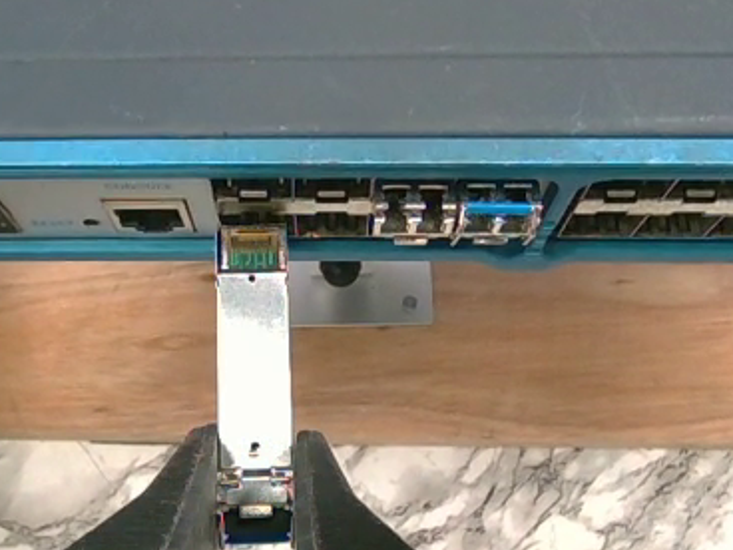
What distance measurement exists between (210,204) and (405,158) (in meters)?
0.041

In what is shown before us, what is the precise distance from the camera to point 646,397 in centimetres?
41.7

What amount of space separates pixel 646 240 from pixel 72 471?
0.345 metres

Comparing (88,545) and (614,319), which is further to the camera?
(614,319)

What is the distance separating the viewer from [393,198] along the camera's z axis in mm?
139

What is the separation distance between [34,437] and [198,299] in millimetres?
119

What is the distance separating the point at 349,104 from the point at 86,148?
0.043 metres

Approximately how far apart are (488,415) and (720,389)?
0.121 metres

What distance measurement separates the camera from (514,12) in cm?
14.1

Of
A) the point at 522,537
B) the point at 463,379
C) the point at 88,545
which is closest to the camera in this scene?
the point at 88,545

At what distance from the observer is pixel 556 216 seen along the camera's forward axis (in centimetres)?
14.7

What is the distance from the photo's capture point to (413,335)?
0.432m

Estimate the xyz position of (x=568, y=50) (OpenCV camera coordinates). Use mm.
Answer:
(33, -37, 138)

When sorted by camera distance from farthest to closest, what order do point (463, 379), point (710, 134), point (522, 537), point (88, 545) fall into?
point (463, 379)
point (522, 537)
point (710, 134)
point (88, 545)

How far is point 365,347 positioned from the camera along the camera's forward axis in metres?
0.428

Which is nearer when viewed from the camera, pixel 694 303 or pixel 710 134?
pixel 710 134

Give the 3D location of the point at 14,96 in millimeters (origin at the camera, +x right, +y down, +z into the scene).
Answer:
(-59, -30, 129)

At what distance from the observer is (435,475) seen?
0.409m

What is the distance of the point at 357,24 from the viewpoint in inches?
5.44

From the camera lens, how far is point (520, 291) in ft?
1.457

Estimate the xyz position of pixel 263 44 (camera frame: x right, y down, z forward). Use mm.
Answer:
(-18, -39, 136)

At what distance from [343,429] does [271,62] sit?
0.297 m
